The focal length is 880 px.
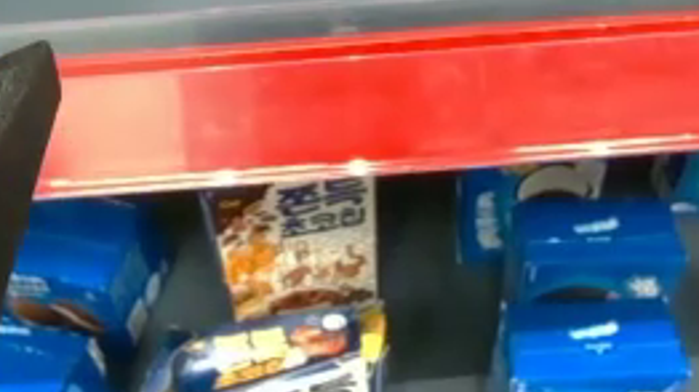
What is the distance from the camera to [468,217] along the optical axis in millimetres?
644

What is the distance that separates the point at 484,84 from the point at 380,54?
3.0 centimetres

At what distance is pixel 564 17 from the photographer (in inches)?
9.28

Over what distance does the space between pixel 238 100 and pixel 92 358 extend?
14.01 inches

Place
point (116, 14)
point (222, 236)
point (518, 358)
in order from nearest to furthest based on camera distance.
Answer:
point (116, 14) → point (518, 358) → point (222, 236)

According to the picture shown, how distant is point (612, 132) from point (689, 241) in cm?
44.6

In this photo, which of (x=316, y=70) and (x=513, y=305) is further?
(x=513, y=305)

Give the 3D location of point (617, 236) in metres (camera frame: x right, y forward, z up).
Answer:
(0.159, 0.527, -0.023)

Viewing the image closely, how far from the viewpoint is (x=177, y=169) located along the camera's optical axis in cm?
24.7

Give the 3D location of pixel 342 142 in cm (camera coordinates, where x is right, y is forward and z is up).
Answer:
(-0.2, 24.6, 1.5)

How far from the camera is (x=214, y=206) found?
1.800 feet

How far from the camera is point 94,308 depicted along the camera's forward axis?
22.38 inches

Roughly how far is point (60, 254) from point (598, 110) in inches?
16.48

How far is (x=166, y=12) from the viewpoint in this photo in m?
0.230

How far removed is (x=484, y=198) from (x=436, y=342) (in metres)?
0.108

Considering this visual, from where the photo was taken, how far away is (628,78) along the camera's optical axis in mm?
240

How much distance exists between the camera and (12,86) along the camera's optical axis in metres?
0.109

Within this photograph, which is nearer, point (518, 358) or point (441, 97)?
point (441, 97)

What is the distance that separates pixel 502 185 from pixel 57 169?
40.5 cm

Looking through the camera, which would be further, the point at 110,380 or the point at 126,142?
the point at 110,380

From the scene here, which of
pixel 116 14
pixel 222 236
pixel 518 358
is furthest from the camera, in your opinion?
pixel 222 236

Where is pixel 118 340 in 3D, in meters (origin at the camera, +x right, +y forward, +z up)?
(-0.154, 0.587, -0.095)

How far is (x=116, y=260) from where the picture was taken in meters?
0.570
